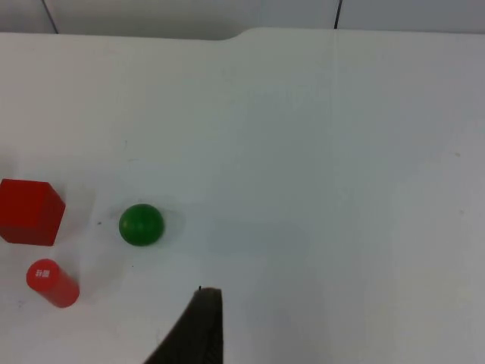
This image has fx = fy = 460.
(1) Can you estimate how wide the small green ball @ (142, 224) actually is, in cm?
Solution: 4.3
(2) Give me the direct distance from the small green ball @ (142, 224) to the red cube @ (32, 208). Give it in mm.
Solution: 104
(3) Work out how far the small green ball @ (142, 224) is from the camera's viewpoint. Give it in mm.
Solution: 453
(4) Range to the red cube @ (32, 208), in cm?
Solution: 44.7
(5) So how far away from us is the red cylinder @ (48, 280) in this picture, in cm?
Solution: 40.1
